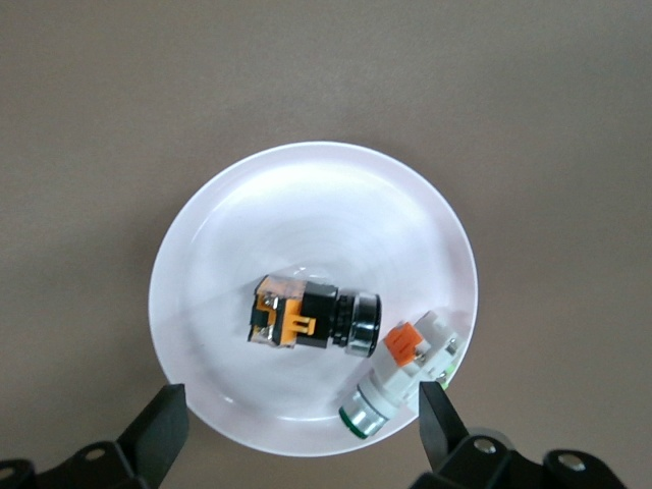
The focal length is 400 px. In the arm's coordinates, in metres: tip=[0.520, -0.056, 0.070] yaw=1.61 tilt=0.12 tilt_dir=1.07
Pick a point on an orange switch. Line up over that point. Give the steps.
Orange switch: pixel (311, 317)
Going straight down, the gripper lands at: (297, 347)
Offset right in the picture ~ 0.007 m
Offset up in the picture ~ 0.017 m
Picture right, in the arm's axes = (cos(yaw), sin(yaw)) = (cos(1.61), sin(1.61)) = (-0.039, 0.999)
Picture up, in the arm's axes = (-sin(yaw), cos(yaw)) = (-0.999, -0.039)
Move = offset right * picture right + offset up * picture up = 0.007 * (-0.039, 0.999) + 0.017 * (-0.999, -0.039) = (-0.017, 0.006) m
Target = tip + move = (0.520, -0.056) + (-0.017, 0.006) = (0.503, -0.050) m
Length of the move = sqrt((-0.017)**2 + 0.006**2) = 0.018 m
Lined up to begin with (within 0.02 m)? 0.018 < 0.02, so yes
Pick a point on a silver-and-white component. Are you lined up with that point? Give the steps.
Silver-and-white component: pixel (400, 371)
Going straight down, the gripper lands at: (297, 347)
Offset right in the picture ~ 0.055 m
Offset up in the picture ~ -0.018 m
Picture right, in the arm's axes = (cos(yaw), sin(yaw)) = (cos(1.61), sin(1.61)) = (-0.039, 0.999)
Picture up, in the arm's axes = (-sin(yaw), cos(yaw)) = (-0.999, -0.039)
Move = offset right * picture right + offset up * picture up = 0.055 * (-0.039, 0.999) + (-0.018) * (-0.999, -0.039) = (0.016, 0.056) m
Target = tip + move = (0.520, -0.056) + (0.016, 0.056) = (0.536, 0.000) m
Length of the move = sqrt(0.016**2 + 0.056**2) = 0.058 m
Lined up (within 0.02 m)? 0.058 >= 0.02, so no
